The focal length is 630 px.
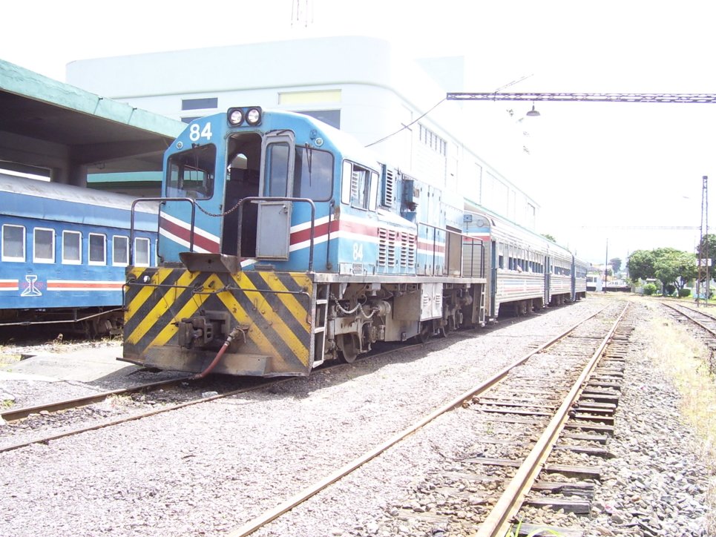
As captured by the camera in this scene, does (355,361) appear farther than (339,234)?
Yes

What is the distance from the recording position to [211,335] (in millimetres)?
7194

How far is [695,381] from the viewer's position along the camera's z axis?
30.6ft

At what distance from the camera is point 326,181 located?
25.0 ft

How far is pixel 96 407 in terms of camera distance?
6095 millimetres

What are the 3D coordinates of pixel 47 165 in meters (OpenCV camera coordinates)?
(-8.84, -2.95, 17.78)

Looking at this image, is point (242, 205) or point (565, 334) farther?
point (565, 334)

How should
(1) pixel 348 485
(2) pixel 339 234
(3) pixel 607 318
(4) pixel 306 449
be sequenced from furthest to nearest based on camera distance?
(3) pixel 607 318, (2) pixel 339 234, (4) pixel 306 449, (1) pixel 348 485

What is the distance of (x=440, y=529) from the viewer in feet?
11.4

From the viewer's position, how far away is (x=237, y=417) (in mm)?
5917

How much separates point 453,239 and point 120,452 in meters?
10.6

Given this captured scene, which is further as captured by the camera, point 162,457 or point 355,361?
point 355,361

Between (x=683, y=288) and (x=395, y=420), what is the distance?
233 ft

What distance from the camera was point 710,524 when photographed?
3.74 m

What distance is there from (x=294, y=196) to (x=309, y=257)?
874 mm

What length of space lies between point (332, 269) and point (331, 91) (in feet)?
81.1

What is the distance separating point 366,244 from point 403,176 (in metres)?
2.54

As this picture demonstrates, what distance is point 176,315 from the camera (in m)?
7.55

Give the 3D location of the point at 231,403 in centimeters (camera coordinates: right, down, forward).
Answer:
(-131, 141, 651)

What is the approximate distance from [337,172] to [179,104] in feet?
94.1

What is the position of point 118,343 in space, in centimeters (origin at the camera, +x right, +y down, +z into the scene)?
(-450, 141, 1173)

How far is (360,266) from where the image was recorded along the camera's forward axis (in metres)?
8.41

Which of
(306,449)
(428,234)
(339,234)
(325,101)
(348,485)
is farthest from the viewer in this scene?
(325,101)
